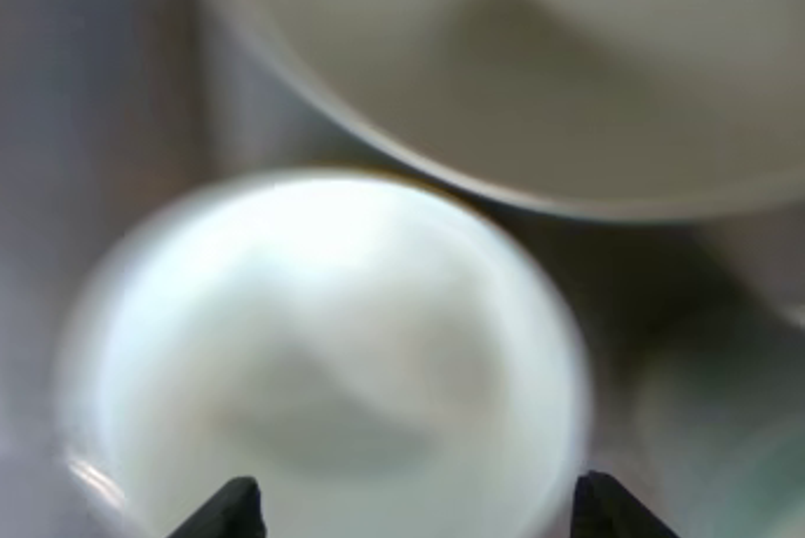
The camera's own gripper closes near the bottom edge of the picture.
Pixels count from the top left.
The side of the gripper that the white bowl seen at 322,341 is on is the left.
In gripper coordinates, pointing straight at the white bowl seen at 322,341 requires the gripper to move down.
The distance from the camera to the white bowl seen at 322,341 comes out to 232 millimetres.
